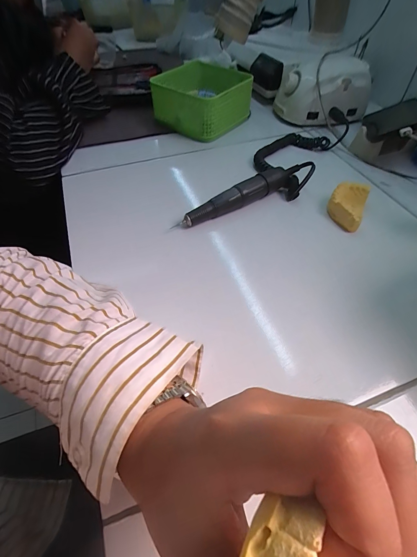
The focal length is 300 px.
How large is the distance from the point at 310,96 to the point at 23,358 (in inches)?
20.96

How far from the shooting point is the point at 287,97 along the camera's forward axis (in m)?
0.498

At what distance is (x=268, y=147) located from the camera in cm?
45.2

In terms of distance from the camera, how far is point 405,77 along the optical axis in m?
0.501

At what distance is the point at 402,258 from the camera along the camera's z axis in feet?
1.062

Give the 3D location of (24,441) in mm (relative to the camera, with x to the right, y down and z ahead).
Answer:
(-273, 242, 440)

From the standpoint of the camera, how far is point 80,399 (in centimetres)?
15.9

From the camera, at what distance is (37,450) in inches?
17.55

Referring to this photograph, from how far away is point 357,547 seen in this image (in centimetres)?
6.4

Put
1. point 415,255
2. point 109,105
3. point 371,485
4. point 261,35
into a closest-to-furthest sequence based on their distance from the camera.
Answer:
1. point 371,485
2. point 415,255
3. point 109,105
4. point 261,35

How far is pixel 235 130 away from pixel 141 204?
0.668ft

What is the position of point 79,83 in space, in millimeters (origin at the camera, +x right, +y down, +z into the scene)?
(-209, -317, 481)

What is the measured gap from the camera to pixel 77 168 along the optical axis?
16.86 inches

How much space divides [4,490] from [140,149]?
1.560 feet

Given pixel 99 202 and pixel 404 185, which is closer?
pixel 404 185

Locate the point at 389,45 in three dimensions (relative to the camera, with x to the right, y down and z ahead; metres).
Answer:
(0.295, -0.379, 0.482)

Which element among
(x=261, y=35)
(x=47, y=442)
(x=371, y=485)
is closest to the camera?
(x=371, y=485)

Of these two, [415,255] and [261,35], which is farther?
[261,35]

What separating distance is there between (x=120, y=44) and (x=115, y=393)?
3.026 ft

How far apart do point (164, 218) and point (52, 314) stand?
1.148 ft

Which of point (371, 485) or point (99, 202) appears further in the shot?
point (99, 202)

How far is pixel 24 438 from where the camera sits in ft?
1.442
